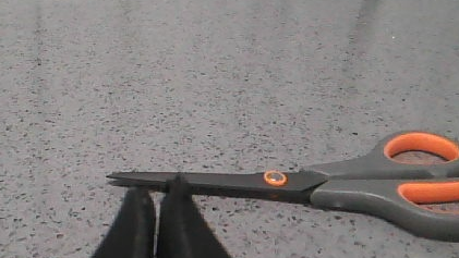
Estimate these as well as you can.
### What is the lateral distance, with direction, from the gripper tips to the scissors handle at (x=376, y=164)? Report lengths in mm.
113 mm right.

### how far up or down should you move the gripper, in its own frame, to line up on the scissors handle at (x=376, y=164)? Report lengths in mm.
67 mm down.

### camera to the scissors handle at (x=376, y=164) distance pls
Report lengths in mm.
273 mm.

